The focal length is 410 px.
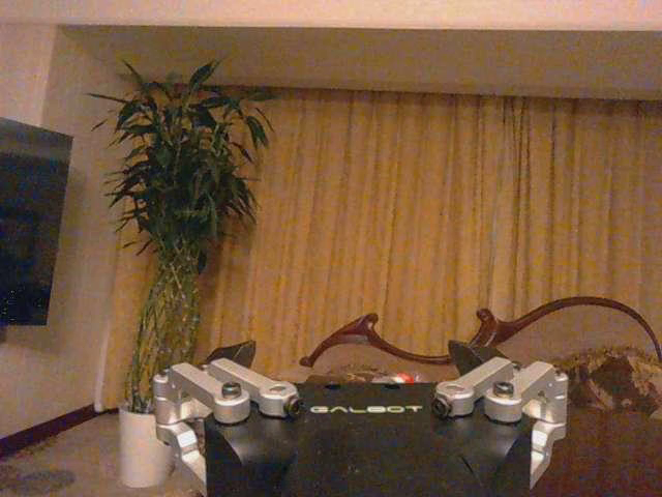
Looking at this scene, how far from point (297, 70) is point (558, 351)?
2.09m

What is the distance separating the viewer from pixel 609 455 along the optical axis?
1.901ft

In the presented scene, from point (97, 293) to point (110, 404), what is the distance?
747 mm

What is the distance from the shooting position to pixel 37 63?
2143mm

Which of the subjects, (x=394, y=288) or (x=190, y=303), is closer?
(x=190, y=303)

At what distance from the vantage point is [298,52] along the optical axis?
2.23m

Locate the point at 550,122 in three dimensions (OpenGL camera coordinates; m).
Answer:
(1.383, 0.834, -2.574)

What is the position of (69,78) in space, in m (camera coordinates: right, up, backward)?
(-1.484, 0.989, -2.272)

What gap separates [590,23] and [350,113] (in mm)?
1381

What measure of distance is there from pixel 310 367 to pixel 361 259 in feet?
2.77

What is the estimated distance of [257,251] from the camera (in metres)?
2.69

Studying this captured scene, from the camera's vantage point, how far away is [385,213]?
2.62m

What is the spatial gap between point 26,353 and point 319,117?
2.20m

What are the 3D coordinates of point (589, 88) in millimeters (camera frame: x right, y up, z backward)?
(1501, 971, -2373)

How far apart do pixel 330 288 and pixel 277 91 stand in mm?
1370

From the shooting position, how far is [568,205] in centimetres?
250.4

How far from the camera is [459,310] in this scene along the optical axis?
2504 mm

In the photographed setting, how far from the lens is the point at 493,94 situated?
259.6cm

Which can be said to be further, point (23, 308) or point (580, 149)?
point (580, 149)

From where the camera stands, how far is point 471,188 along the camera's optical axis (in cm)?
256.4
